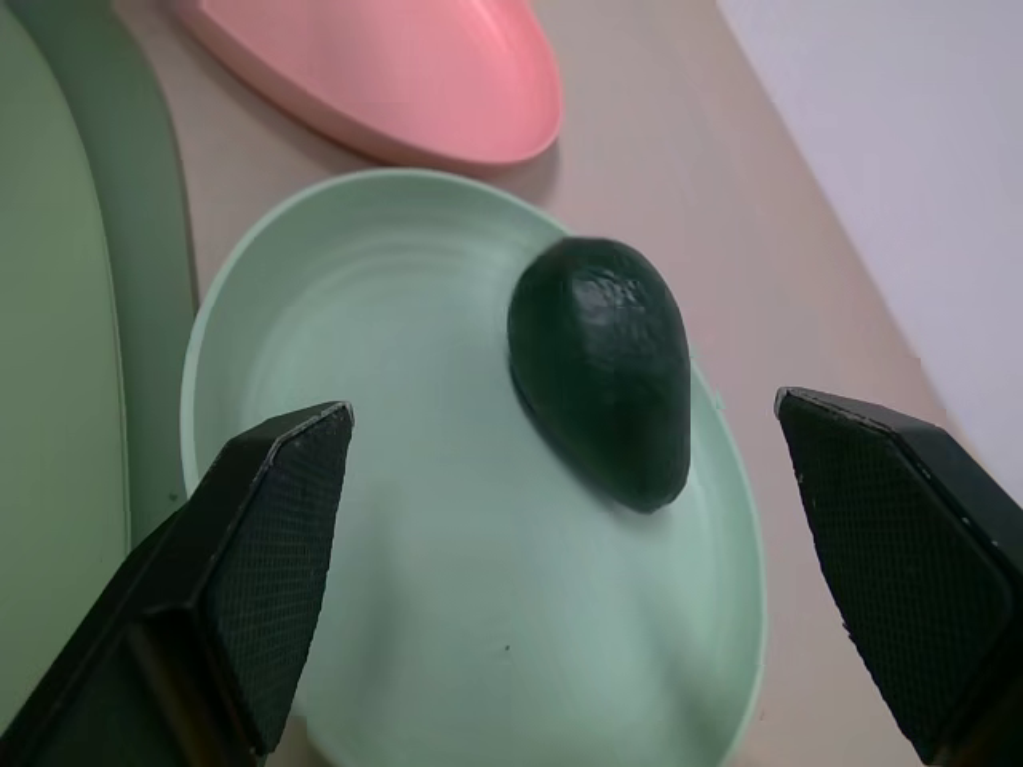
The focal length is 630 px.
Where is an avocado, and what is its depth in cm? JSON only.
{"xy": [598, 350], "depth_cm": 17.5}
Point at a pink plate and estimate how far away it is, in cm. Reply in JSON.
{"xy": [445, 83], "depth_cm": 27.5}
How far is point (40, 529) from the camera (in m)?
0.116
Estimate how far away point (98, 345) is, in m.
0.137
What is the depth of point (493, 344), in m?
0.213
